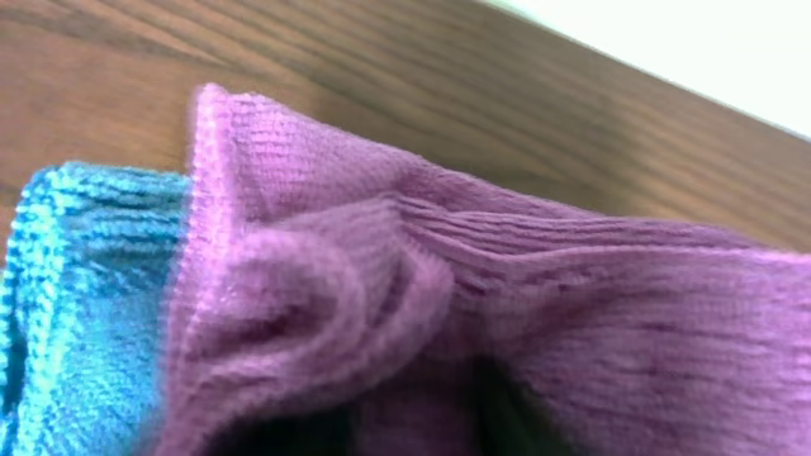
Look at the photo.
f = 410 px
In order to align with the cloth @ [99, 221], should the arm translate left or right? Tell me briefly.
In this image, the cloth @ [99, 221] sits on the gripper's left.
